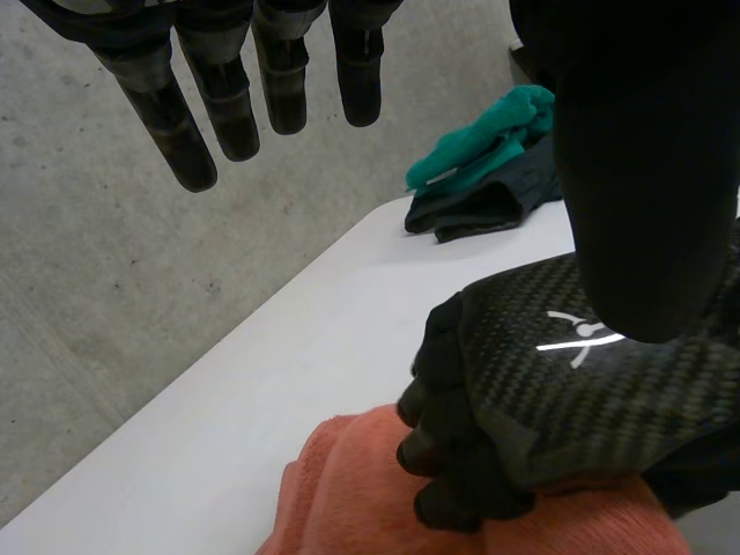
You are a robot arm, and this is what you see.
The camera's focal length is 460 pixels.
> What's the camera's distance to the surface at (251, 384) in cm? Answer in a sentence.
The depth is 51.6 cm.
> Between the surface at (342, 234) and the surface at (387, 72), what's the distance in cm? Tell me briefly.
Estimated: 44.0 cm.
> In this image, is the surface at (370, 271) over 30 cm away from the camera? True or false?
true
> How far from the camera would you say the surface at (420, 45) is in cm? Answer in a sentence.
The depth is 118.6 cm.
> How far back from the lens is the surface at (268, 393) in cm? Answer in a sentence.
The camera is 47.8 cm from the surface at (268, 393).
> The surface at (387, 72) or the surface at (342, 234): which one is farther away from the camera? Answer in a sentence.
The surface at (387, 72) is more distant.
